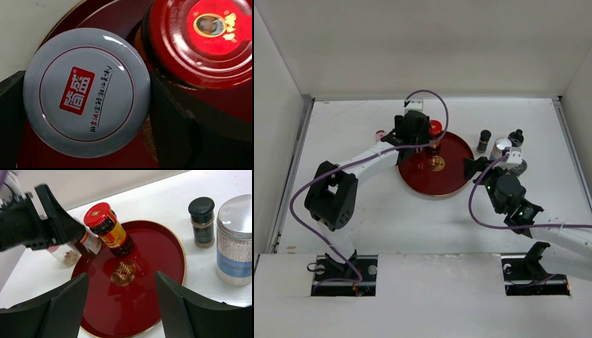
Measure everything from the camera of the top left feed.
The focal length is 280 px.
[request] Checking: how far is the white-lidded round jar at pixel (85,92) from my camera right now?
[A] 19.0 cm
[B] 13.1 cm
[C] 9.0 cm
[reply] B
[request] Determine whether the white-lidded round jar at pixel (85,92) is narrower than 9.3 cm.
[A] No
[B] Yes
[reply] B
